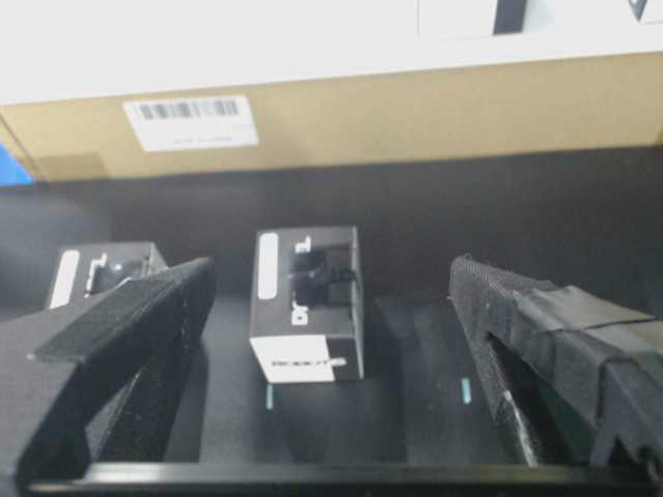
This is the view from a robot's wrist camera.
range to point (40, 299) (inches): 14.9
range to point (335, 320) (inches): 11.8
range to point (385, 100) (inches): 14.4
